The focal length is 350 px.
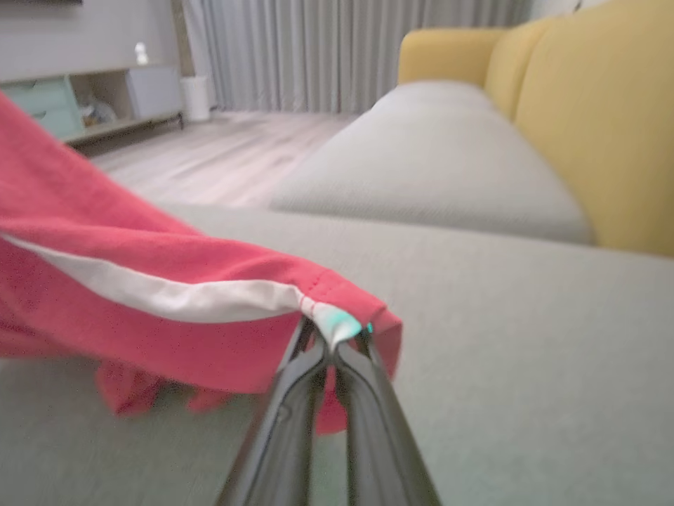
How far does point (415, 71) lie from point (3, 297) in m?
2.892

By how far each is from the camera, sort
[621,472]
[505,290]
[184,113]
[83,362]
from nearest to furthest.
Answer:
[621,472], [83,362], [505,290], [184,113]

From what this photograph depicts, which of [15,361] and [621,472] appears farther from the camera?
[15,361]

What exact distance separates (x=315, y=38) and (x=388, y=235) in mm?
3702

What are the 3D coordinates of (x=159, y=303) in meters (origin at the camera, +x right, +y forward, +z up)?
(-0.065, 0.124, -0.019)

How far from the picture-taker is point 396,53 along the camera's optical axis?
132.28 inches

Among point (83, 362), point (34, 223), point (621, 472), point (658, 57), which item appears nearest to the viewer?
point (34, 223)

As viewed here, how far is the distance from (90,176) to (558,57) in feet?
3.928

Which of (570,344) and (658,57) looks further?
(658,57)

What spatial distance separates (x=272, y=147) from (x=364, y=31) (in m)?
1.731

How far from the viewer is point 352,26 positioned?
3.347 metres

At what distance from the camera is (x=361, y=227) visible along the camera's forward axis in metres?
0.406

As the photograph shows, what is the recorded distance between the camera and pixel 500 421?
0.605 ft

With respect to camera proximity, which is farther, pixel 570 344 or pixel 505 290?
pixel 505 290

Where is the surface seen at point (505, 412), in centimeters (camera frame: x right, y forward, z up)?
(9.5, 18.9, -9.0)

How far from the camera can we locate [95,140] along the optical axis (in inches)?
105.30

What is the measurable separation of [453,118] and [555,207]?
25.21 inches

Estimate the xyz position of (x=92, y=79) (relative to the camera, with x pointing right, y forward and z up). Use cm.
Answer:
(-173.9, 246.4, 123.2)

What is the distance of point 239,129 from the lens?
299.5cm

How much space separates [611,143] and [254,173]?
1610mm

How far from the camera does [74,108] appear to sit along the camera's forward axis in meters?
2.057

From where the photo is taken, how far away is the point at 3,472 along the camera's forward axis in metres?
0.164

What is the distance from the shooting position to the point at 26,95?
70.85 inches
